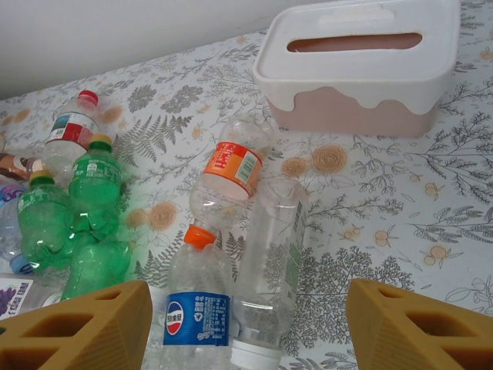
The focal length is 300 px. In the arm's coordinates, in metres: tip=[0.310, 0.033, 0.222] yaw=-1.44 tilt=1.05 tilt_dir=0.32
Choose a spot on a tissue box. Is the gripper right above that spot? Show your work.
Tissue box: pixel (363, 67)
Where the gripper would land: (327, 345)
Error right in the image ≈ 0.077 m
Error up in the image ≈ 0.223 m
Image right, in the arm's axes = (cos(yaw), sin(yaw)) = (cos(-1.44), sin(-1.44)) = (0.130, -0.991)
Image up, in the arm's axes = (-sin(yaw), cos(yaw)) = (0.991, 0.130)
Move = error right · image right + error up · image up = 0.077 · (0.130, -0.991) + 0.223 · (0.991, 0.130) = (0.231, -0.047) m
Target = tip + move = (0.310, 0.033) + (0.231, -0.047) = (0.541, -0.014) m
Distance to move = √(0.231² + (-0.047)²) = 0.236 m
Lined up (within 0.02 m)? 0.236 ≥ 0.02, so no
